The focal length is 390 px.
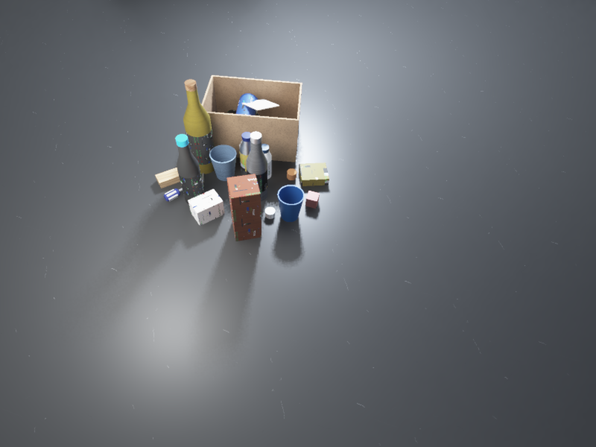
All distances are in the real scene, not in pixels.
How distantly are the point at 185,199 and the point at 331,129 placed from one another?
1.949ft

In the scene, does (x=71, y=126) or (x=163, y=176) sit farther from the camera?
(x=71, y=126)

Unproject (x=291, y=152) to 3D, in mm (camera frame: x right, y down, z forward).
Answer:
(-21, -232, 1266)

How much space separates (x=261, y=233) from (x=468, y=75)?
4.084ft

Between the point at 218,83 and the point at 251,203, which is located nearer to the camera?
the point at 251,203

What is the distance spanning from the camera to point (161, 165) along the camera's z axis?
1.251m

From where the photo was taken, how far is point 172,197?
3.779 ft

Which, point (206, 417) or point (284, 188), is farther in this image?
point (284, 188)

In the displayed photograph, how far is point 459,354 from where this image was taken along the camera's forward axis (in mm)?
927

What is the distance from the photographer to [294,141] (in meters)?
1.231

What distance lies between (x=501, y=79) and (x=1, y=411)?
2.021 m

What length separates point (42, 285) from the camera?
971 millimetres

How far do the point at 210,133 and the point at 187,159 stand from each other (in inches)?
5.98

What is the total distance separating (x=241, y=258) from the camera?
1054mm

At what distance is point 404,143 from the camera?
139.2 cm

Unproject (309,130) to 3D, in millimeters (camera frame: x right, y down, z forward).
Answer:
(42, -335, 1404)

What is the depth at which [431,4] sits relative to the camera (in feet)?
6.990
